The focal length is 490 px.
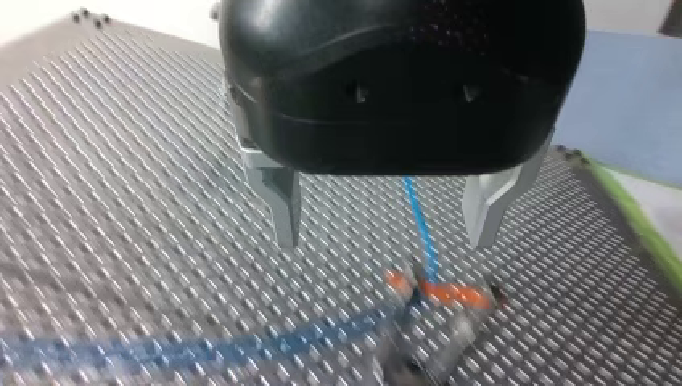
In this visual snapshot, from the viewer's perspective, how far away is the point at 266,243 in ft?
1.367

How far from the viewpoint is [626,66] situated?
0.917 metres

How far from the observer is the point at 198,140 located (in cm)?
52.2

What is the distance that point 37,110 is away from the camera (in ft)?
1.597

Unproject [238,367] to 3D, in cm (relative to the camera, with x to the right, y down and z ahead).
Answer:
(-6.9, 10.2, 31.3)

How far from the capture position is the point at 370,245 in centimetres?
45.5

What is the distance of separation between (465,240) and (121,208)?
327 mm

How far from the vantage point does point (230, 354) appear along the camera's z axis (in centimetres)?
31.9

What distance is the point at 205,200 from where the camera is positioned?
17.42 inches

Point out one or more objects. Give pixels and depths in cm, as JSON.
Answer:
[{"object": "orange clip", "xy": [439, 295], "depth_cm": 42.4}]

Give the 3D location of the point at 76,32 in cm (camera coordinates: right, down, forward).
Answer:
(-36.5, -23.7, 66.2)

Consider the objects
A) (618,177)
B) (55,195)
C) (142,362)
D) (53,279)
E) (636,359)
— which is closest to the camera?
(142,362)

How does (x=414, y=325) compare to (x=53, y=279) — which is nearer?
(x=53, y=279)

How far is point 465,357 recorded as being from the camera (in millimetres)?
371

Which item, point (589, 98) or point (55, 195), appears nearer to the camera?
point (55, 195)

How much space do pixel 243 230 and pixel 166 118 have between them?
201 mm

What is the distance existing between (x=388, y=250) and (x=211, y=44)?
490mm

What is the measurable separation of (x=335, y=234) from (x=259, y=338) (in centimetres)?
14.5
